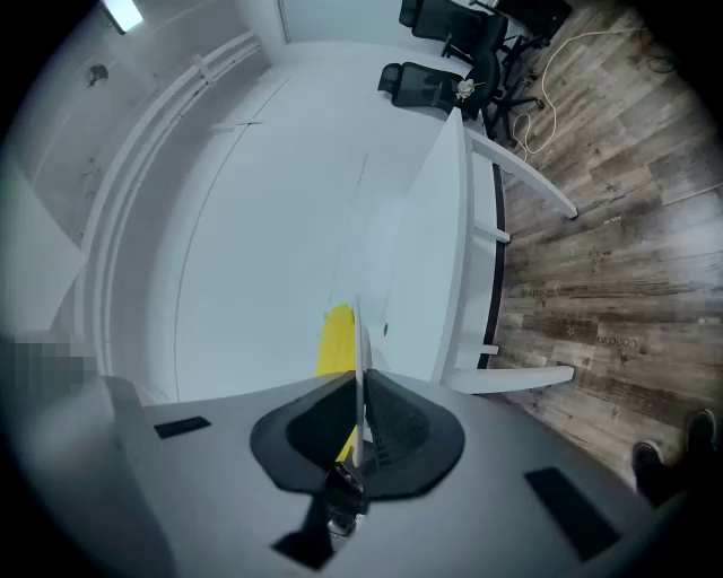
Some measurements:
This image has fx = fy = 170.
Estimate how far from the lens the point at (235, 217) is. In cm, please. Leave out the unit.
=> 93.2
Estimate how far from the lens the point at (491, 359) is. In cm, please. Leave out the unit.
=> 91.9
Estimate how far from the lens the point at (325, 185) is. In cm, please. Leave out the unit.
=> 97.6
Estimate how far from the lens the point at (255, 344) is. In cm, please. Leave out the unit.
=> 89.0
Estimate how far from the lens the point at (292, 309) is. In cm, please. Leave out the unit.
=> 91.8
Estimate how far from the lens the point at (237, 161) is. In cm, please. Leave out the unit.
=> 96.1
